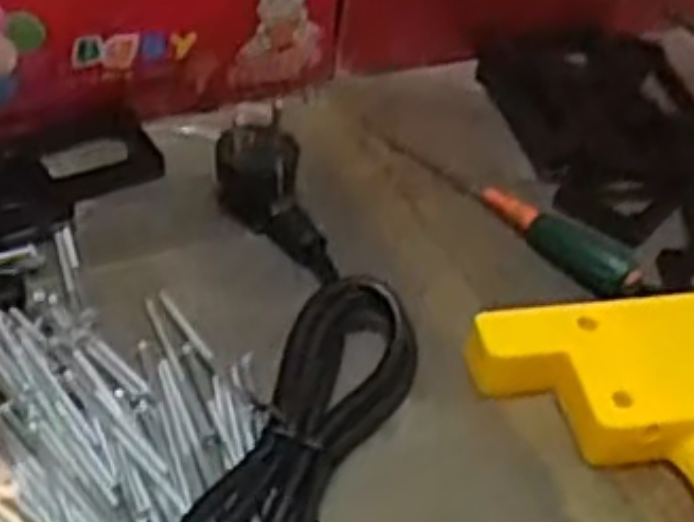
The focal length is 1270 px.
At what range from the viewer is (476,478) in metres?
0.43

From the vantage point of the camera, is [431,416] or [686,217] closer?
[431,416]

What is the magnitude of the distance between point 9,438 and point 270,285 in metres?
0.12

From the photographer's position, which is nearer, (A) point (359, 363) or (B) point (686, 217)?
(A) point (359, 363)

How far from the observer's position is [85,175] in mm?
532

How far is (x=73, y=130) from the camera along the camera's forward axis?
21.54 inches

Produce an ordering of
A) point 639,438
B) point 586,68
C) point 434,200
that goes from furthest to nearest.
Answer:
point 586,68
point 434,200
point 639,438

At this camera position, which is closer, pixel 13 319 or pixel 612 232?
pixel 13 319

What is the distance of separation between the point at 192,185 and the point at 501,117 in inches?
6.02

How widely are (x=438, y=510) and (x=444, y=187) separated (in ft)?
0.56

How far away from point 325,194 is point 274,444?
169mm

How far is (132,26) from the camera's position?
529 mm

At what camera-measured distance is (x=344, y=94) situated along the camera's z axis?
616 mm

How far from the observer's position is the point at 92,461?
0.42m

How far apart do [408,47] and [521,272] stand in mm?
146

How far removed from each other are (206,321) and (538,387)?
12.4 cm

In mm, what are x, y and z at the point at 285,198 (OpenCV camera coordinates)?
(-25, -25, 515)

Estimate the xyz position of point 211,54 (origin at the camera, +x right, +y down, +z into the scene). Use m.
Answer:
(-0.059, -0.090, 0.558)

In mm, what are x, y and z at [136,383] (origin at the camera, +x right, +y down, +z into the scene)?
(-75, 43, 447)

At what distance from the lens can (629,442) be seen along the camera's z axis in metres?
0.44

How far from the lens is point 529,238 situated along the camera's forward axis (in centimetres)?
54.6

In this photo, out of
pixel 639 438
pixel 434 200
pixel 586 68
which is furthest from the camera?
pixel 586 68

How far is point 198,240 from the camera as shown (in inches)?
20.15
